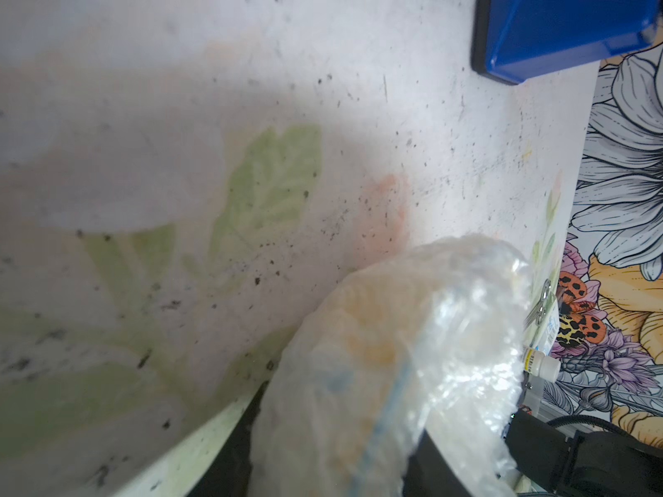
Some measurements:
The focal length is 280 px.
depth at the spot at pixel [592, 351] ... 54.3 cm.
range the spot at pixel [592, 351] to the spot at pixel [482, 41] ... 65.4 cm.
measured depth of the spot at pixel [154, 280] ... 7.2 cm.
